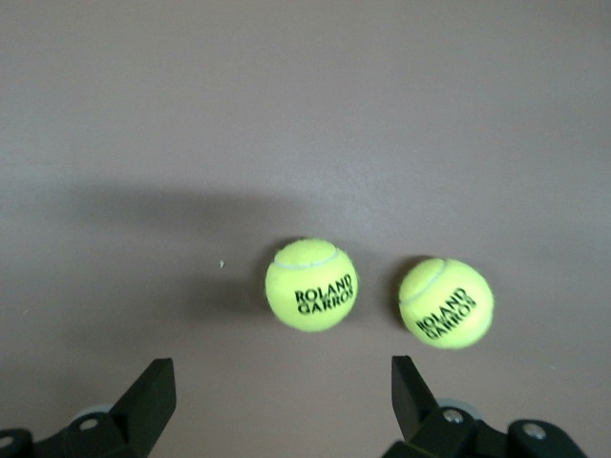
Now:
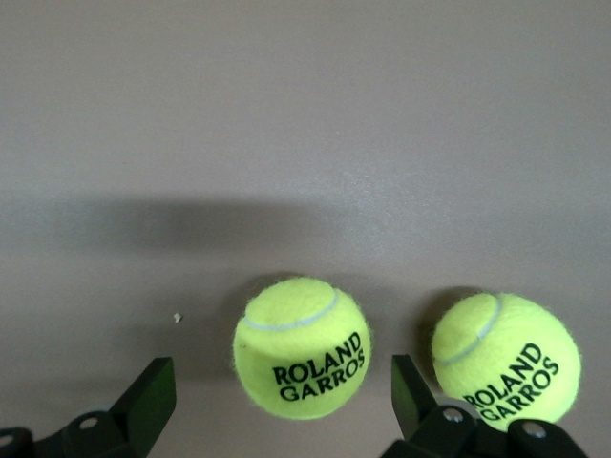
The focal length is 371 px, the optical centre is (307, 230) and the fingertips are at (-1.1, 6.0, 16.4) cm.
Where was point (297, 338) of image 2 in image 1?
[311, 273]
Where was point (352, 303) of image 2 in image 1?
[347, 257]
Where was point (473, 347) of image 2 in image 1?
[424, 290]
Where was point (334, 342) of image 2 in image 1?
[334, 278]
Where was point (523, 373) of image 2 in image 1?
[453, 306]
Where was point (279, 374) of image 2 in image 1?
[298, 295]
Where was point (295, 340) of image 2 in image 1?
[310, 274]
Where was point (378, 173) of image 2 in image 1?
[371, 170]
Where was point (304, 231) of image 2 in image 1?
[315, 209]
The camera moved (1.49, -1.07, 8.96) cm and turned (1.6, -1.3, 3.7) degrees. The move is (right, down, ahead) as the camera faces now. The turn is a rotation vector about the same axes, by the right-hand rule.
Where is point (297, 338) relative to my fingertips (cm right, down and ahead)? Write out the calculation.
In image 1: (311, 273)
Lens distortion: small
Corrected for the turn = (311, 273) rotated by (-1.6, 1.3, -3.7) degrees = (323, 283)
Parallax in y = 283 - 338 = -55 px
Pixels from centre = 283 - 230 = 53 px
Depth = (focal length * move down - pixels from centre * move ahead) / parallax = (371 * (-1.07) - 53 * 8.96) / (-55) = (-396.97 - 474.88) / (-55) = -871.85 / (-55) = 15.9 cm
Right of the camera = (x - centre x) * depth / focal length = (297 - 307) * 15.9 / 371 = -0.4 cm
Down from the camera = (y - centre y) * depth / focal length = (338 - 230) * 15.9 / 371 = 4.6 cm
From the fingertips = (right, down, depth) - fingertips = (-0.4, 4.6, 15.9) - (-1.1, 6.0, 16.4) = (0.7, -1.4, -0.5) cm
Is that point where the fingertips would close? maybe
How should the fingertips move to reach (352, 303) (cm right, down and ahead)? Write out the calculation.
In image 1: (347, 257)
Lens distortion: small
Corrected for the turn = (347, 257) rotated by (-1.6, 1.3, -3.7) degrees = (358, 265)
Parallax in y = 265 - 303 = -38 px
Pixels from centre = 265 - 230 = 35 px
Depth = (focal length * move down - pixels from centre * move ahead) / parallax = (371 * (-1.07) - 35 * 8.96) / (-38) = (-396.97 - 313.6) / (-38) = -710.57 / (-38) = 18.7 cm
Right of the camera = (x - centre x) * depth / focal length = (352 - 307) * 18.7 / 371 = 2.3 cm
Down from the camera = (y - centre y) * depth / focal length = (303 - 230) * 18.7 / 371 = 3.7 cm
From the fingertips = (right, down, depth) - fingertips = (2.3, 3.7, 18.7) - (-1.1, 6.0, 16.4) = (3.4, -2.3, 2.3) cm
Is that point where the fingertips would close? no
